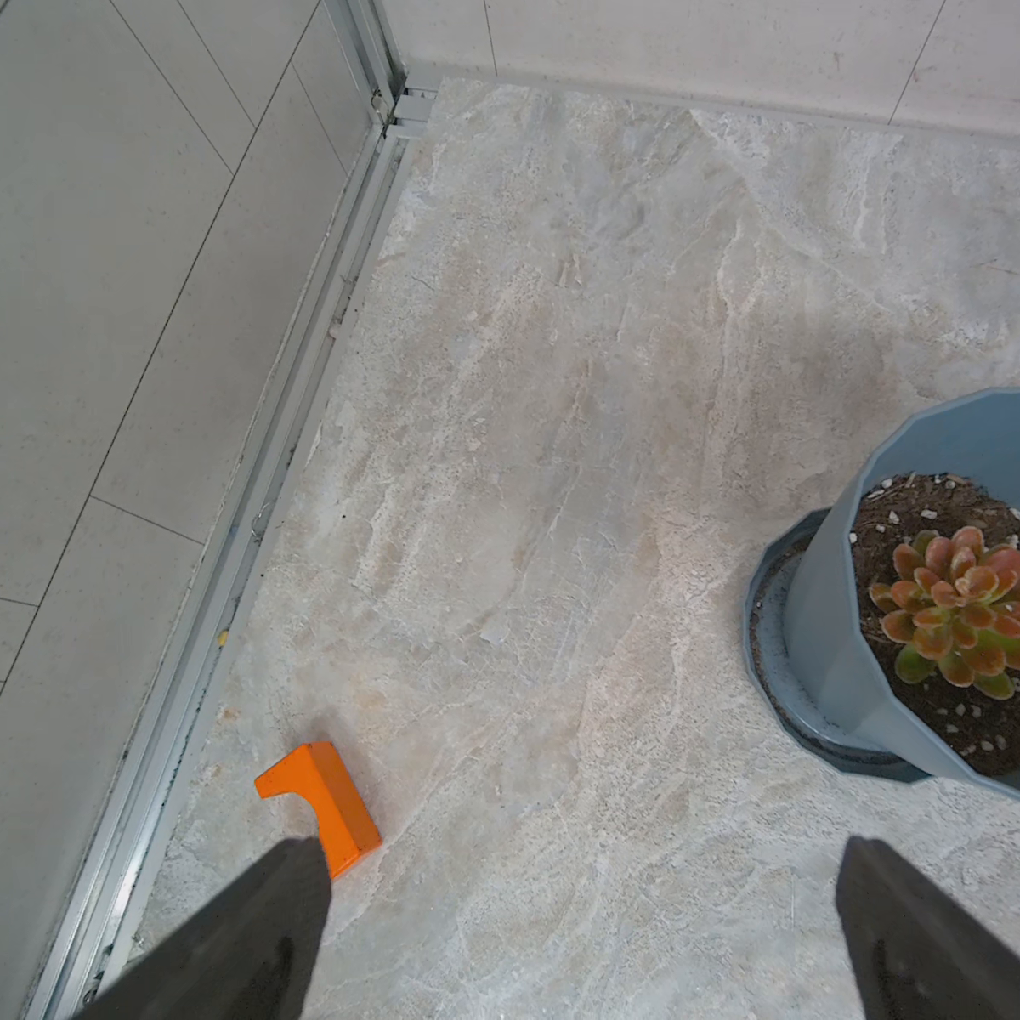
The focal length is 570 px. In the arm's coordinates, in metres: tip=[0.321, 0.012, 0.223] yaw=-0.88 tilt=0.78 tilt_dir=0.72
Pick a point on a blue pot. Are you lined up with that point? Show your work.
Blue pot: at (823, 643)
Going straight down, the gripper lands at: (597, 772)
Gap right in the image ≈ 0.091 m
Gap up in the image ≈ 0.049 m
Image right, in the arm's axes = (cos(yaw), sin(yaw)) = (cos(-0.88), sin(-0.88)) = (0.637, -0.771)
Image up, in the arm's axes = (-sin(yaw), cos(yaw)) = (0.771, 0.637)
Move = gap right × image right + gap up × image up = 0.091 × (0.637, -0.771) + 0.049 × (0.771, 0.637) = (0.096, -0.039) m
New position = tip + move = (0.321, 0.012) + (0.096, -0.039) = (0.417, -0.027) m
Length of the move = √(0.096² + (-0.039)²) = 0.104 m
Lined up (within 0.02 m)? 0.104 ≥ 0.02, so no
